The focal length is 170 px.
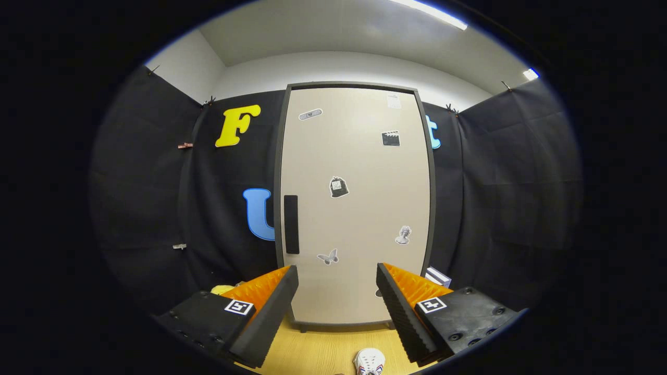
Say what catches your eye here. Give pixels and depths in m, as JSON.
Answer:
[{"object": "dark vertical handle", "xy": [291, 224], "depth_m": 0.366}, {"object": "white box", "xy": [437, 276], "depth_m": 0.496}, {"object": "cabinet", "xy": [354, 203], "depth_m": 0.374}]

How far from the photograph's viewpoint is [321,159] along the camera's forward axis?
37.7 centimetres

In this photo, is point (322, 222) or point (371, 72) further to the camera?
point (371, 72)

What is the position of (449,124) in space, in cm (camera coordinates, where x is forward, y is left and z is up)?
(90.4, -78.0, 55.9)

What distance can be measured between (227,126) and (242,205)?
591 millimetres

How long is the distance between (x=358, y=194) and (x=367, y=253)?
160 millimetres

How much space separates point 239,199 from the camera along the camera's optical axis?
836 mm

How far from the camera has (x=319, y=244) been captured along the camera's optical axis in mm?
370

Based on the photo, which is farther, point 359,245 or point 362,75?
point 362,75

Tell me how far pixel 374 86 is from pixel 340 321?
798 mm

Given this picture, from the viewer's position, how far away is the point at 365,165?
0.377m

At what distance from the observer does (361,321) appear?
0.371 metres

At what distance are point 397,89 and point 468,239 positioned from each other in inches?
40.31

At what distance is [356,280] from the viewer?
370mm

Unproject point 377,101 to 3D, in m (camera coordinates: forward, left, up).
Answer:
(0.386, -0.107, 0.286)

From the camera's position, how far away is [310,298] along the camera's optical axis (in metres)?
0.368

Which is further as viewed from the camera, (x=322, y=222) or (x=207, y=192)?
(x=207, y=192)

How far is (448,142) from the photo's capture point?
0.900 m
